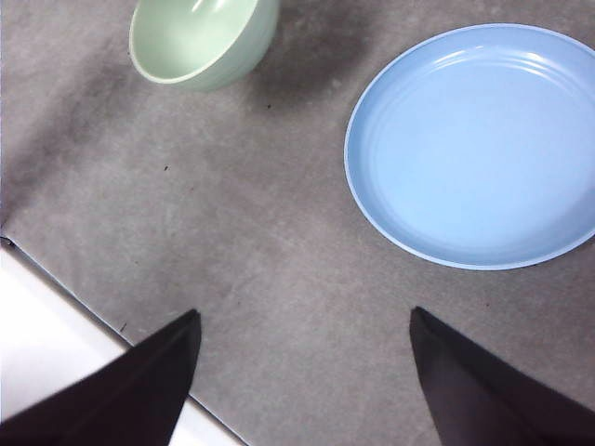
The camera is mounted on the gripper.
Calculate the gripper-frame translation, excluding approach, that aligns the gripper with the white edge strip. Left: 23.3 cm / down: 17.7 cm
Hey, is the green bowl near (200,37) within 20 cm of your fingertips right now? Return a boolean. False
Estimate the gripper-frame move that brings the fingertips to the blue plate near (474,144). Right: 13.1 cm / up: 1.0 cm / forward: 22.2 cm
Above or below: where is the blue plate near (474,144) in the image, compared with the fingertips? Above
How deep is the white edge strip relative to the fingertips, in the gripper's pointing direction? 22.1 cm
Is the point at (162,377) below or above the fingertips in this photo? Below
